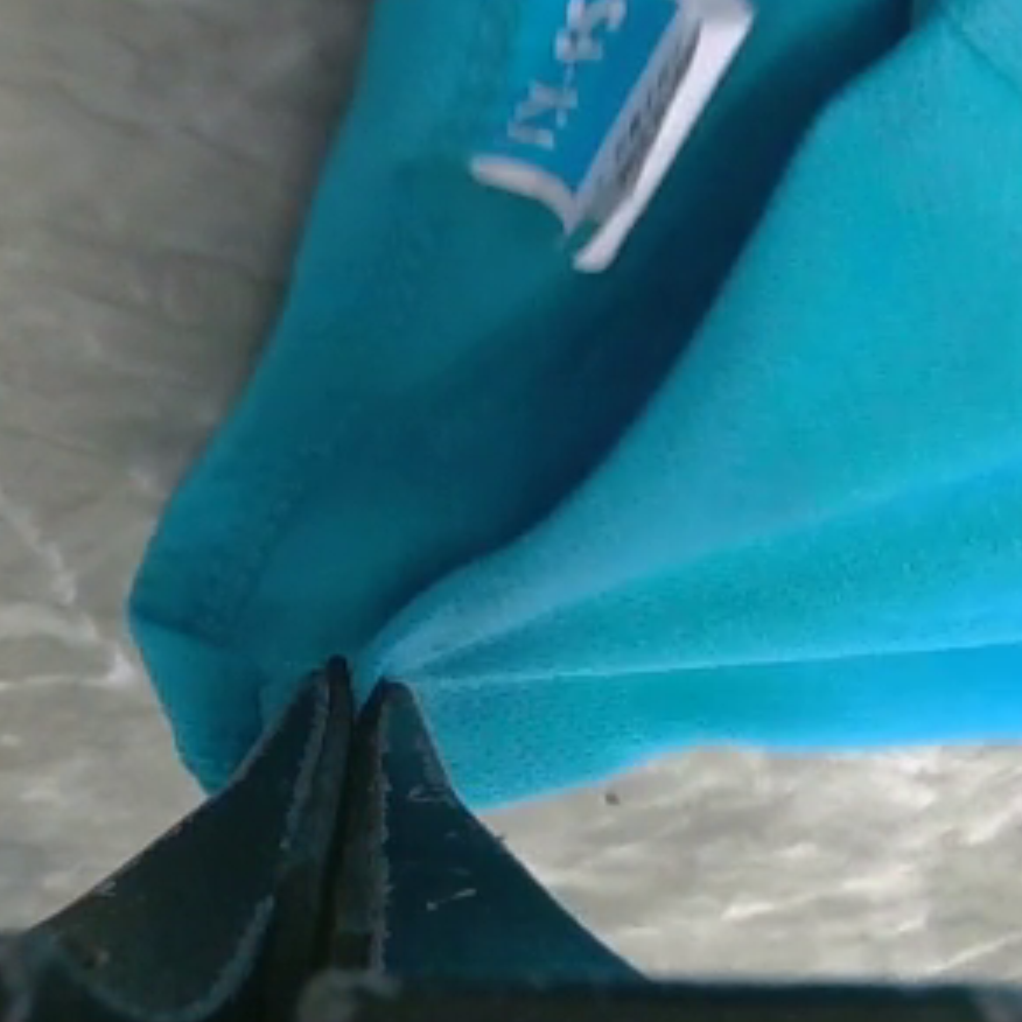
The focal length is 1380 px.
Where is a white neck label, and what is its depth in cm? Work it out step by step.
Pixel: (607, 110)
Edge pixels: (515, 39), (684, 137)
Span in the image = sqrt((684 - 515)^2 + (137 - 39)^2) = 195 px
True span ≈ 1.8 cm
Depth = focal length * true span / span in the image = 1380 * 1.8 / 195 = 12.7 cm
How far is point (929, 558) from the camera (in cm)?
16.8
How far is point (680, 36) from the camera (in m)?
0.120
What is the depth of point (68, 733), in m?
0.190
